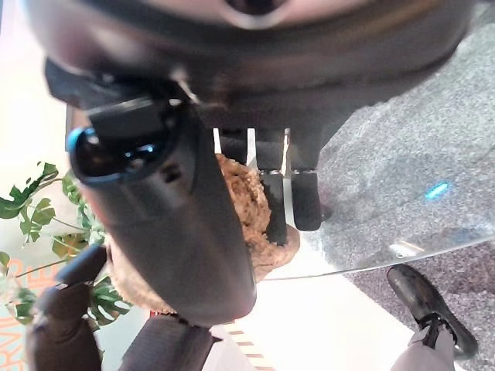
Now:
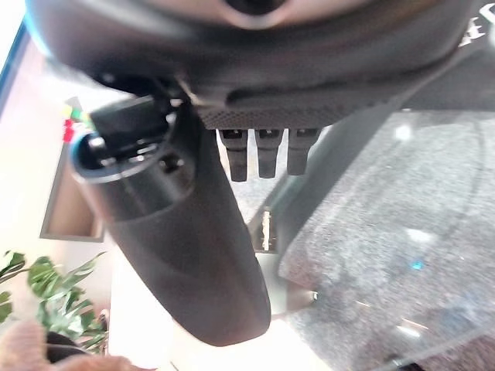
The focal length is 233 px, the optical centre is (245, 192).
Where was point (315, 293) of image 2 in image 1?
[331, 210]
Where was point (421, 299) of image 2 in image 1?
[439, 218]
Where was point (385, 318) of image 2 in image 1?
[398, 233]
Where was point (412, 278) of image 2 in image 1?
[435, 198]
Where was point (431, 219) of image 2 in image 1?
[474, 137]
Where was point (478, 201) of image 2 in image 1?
out of view
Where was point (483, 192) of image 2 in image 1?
out of view
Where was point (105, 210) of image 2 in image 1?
on the gripper
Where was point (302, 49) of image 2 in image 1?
on the gripper
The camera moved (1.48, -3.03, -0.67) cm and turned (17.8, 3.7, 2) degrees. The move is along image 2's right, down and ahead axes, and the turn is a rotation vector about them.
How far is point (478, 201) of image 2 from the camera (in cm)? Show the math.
In image 1: out of view, so can't triangulate
Estimated depth ~ 43.2 cm
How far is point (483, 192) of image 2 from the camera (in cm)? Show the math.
In image 1: out of view, so can't triangulate
Estimated depth ~ 42.8 cm
